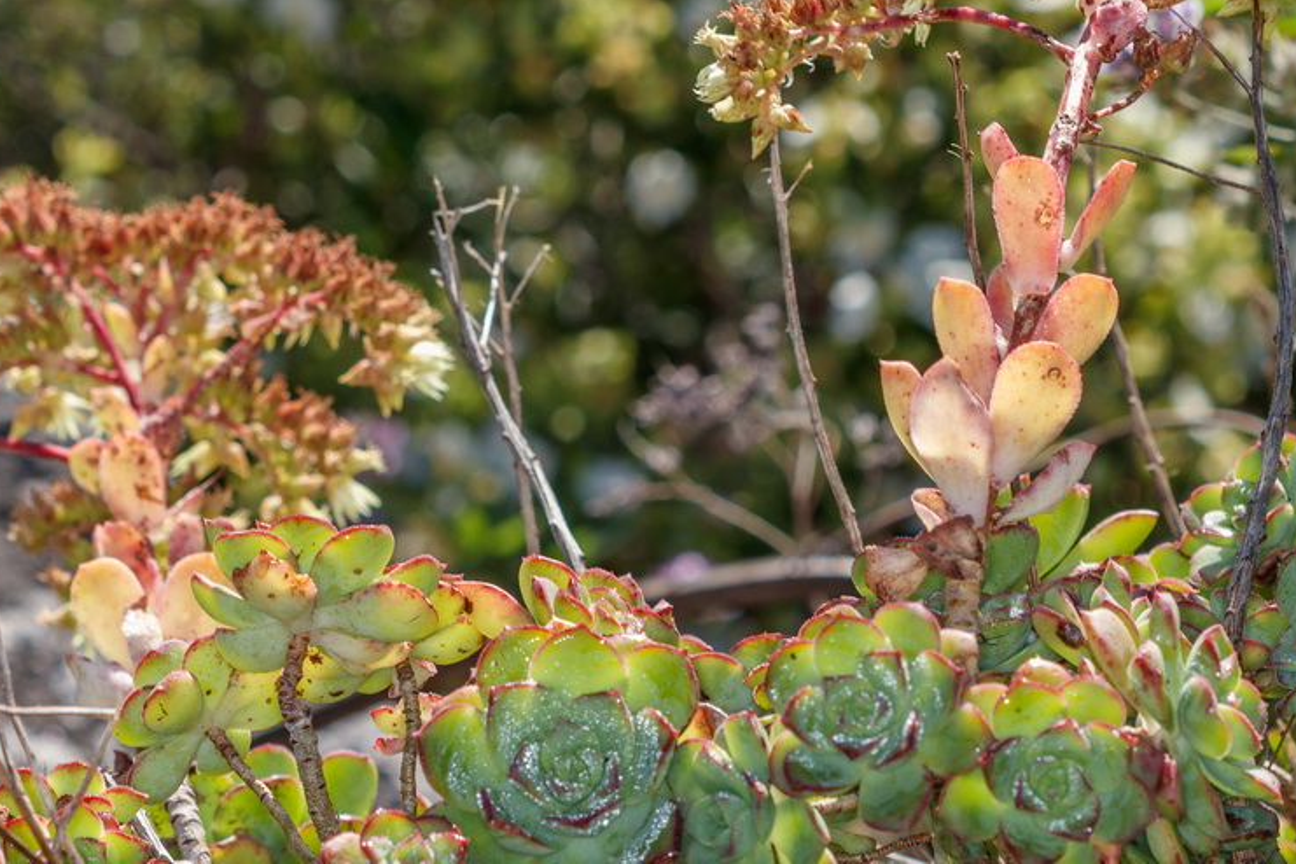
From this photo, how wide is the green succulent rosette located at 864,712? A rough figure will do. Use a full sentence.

A grasp on the green succulent rosette located at 864,712 requires a jaw opening of about 5 cm.

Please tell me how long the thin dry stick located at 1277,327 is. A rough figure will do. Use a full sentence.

The estimate for the length of the thin dry stick located at 1277,327 is 16 cm.

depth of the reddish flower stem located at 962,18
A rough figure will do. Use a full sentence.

The distance from the camera to the reddish flower stem located at 962,18 is 77 cm.

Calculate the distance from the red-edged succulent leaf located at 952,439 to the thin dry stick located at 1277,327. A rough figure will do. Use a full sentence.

The real-world distance between the red-edged succulent leaf located at 952,439 and the thin dry stick located at 1277,327 is approximately 10 cm.

